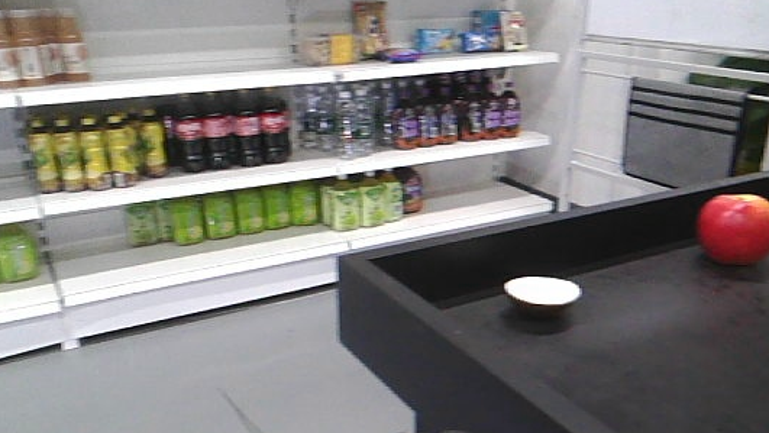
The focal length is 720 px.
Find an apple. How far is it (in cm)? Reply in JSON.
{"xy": [739, 225], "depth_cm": 87.5}
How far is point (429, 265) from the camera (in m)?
0.782
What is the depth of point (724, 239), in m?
0.886
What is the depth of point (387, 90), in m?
2.726
